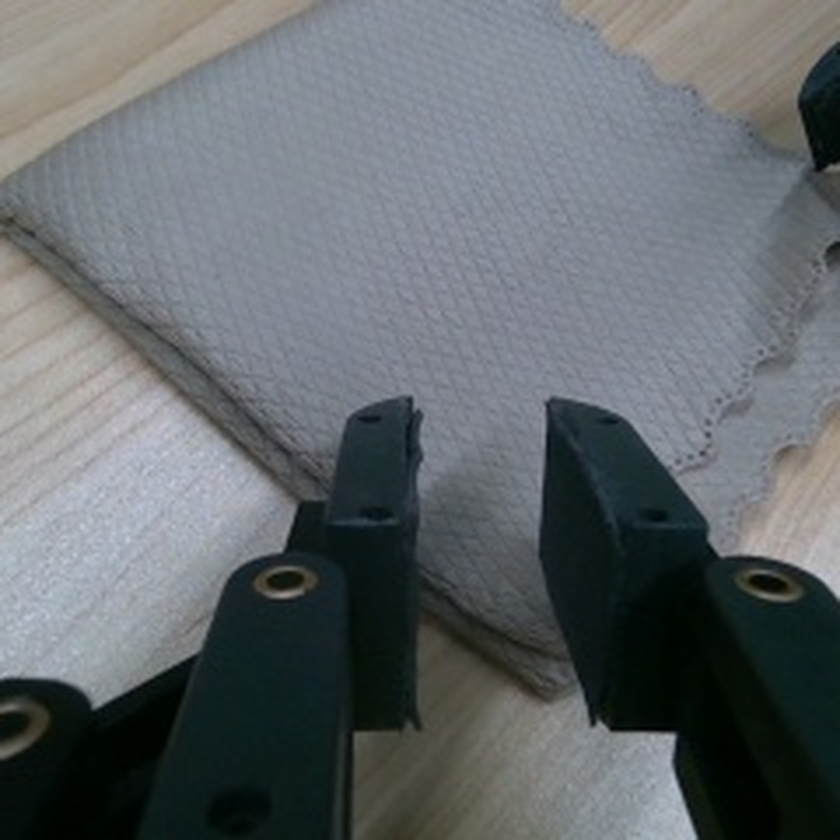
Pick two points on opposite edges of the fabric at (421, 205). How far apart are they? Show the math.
Real size ≈ 13.2 cm
Edge pixels: (242, 49), (753, 496)
Apparent size = sqrt((753 - 242)^2 + (496 - 49)^2) = 679 px
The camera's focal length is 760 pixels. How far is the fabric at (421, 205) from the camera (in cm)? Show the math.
Depth = focal length * real size / apparent size = 760 * 13.2 / 679 = 14.8 cm
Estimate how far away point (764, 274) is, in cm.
14.8
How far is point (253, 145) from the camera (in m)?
0.15
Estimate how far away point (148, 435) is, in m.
0.12
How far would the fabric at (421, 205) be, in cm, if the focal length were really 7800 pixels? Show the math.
Depth = focal length * real size / apparent size = 7800 * 13.2 / 679 = 151.6 cm
